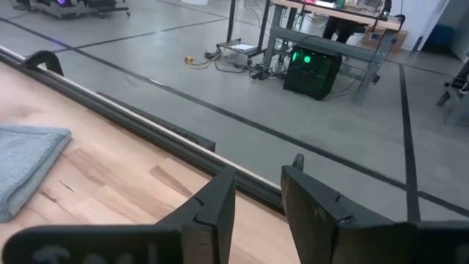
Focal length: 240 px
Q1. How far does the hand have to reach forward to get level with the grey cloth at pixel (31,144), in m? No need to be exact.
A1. 0.20 m.

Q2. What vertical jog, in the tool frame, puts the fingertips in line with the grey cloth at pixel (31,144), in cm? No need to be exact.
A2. 7 cm down.

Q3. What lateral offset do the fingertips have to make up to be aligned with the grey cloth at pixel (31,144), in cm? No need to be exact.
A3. 29 cm to the left.

